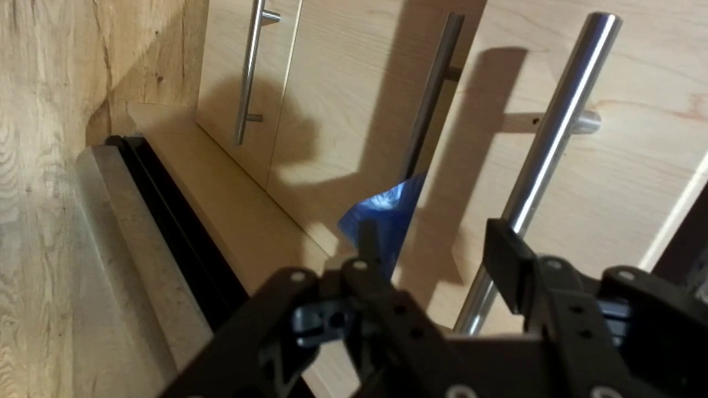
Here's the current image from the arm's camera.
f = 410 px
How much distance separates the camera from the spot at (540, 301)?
0.108 m
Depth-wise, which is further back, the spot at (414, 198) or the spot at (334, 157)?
The spot at (334, 157)
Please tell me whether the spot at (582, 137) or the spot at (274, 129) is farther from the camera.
The spot at (274, 129)
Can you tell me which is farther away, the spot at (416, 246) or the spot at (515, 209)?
The spot at (416, 246)
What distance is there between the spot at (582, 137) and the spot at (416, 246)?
0.107 m
